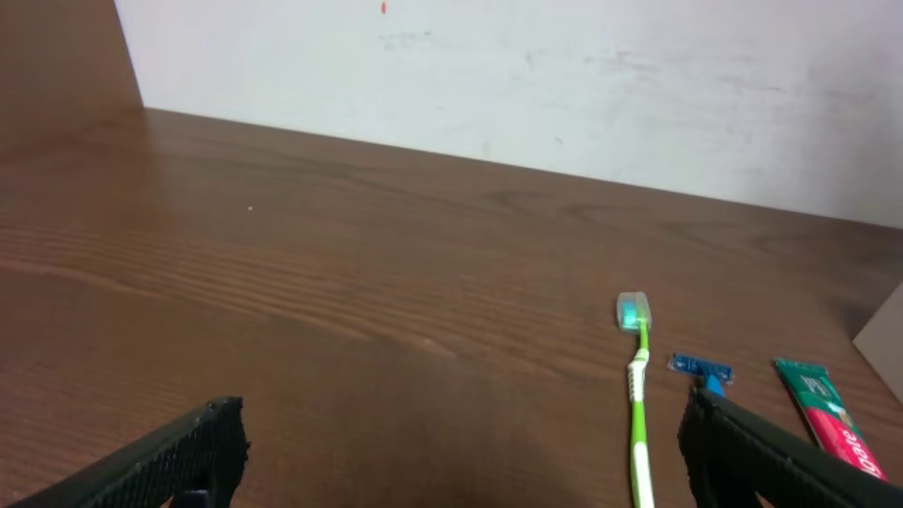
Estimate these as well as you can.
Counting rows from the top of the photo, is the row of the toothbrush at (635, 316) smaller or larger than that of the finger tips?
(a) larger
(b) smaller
(b)
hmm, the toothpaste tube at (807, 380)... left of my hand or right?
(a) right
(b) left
(a)
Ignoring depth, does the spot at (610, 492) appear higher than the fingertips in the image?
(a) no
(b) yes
(a)
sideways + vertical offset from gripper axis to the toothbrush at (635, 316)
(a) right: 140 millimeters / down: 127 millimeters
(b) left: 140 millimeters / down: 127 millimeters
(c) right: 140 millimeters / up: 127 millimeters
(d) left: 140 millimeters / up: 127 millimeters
(a)
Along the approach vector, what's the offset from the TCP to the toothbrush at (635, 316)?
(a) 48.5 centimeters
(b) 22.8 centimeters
(b)
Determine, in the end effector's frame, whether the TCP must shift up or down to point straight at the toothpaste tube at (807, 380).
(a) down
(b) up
(a)
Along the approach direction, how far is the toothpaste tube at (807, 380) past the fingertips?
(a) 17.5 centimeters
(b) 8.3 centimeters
(a)
